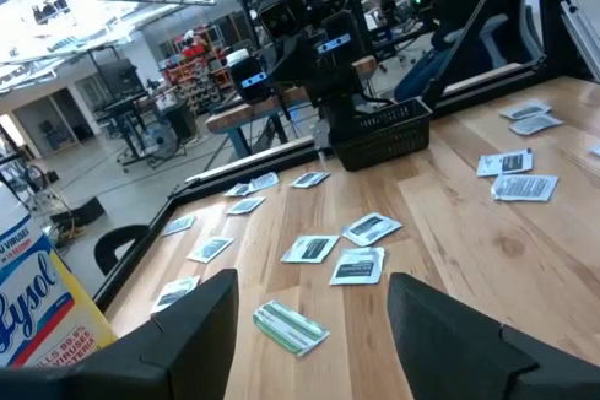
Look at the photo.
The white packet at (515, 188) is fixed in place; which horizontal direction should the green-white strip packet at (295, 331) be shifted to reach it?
right
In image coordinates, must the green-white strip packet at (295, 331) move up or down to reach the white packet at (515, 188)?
up
